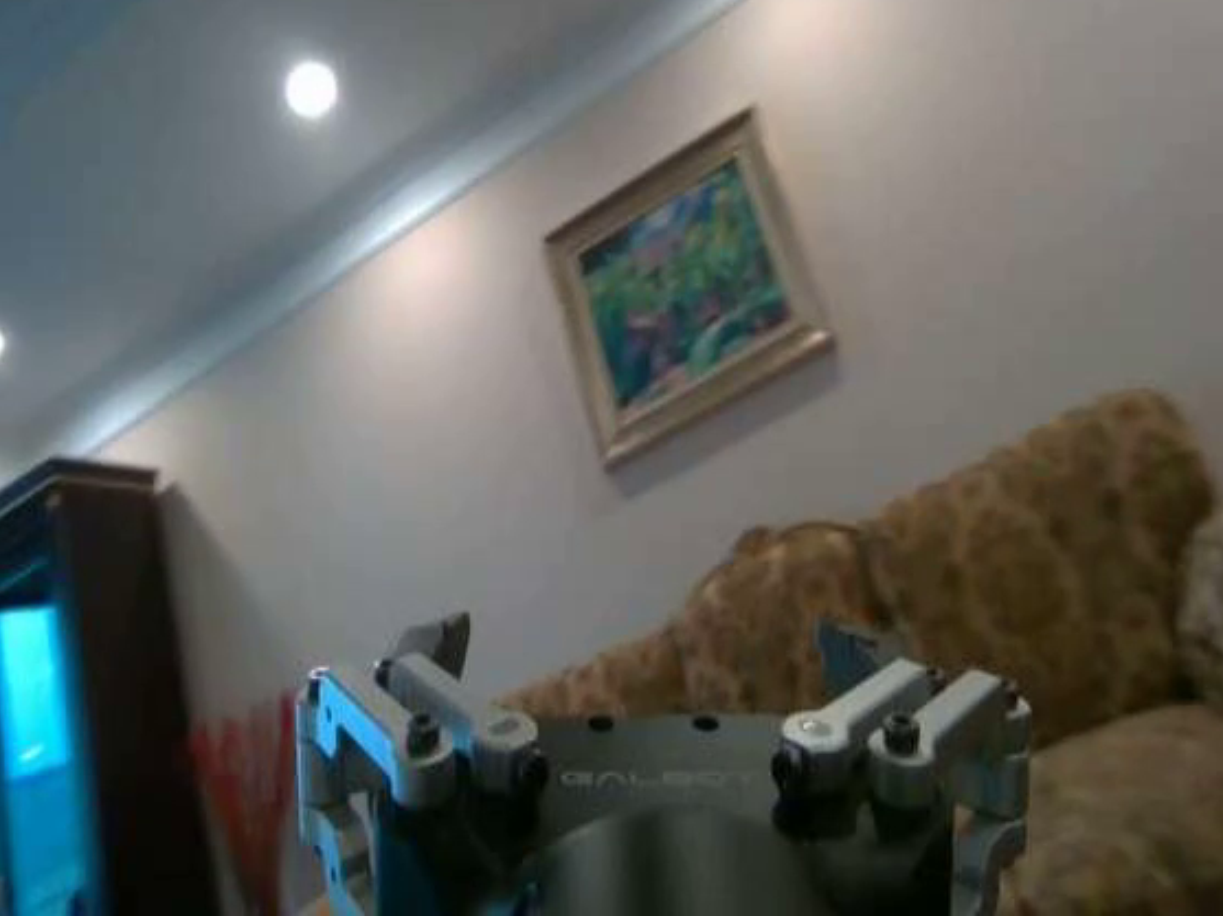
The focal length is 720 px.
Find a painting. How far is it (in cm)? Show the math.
Location: (688, 286)
Edge pixels: (572, 349), (792, 226)
Apparent span = √((792 − 572)² + (349 − 226)²) = 252 px
Physical span ≈ 76.8 cm
Depth = focal length × physical span ÷ apparent span = 720 × 76.8 ÷ 252 = 219.4 cm
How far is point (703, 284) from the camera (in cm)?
231.0
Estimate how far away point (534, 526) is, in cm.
237.8
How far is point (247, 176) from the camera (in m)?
2.434
